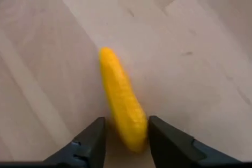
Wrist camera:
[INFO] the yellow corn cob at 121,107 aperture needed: 1.6 cm.
